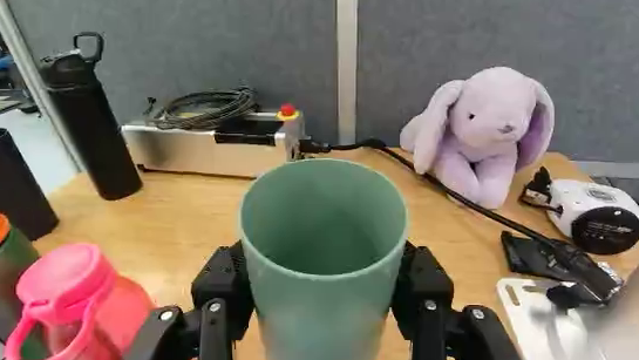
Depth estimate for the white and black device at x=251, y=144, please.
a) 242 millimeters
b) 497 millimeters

b

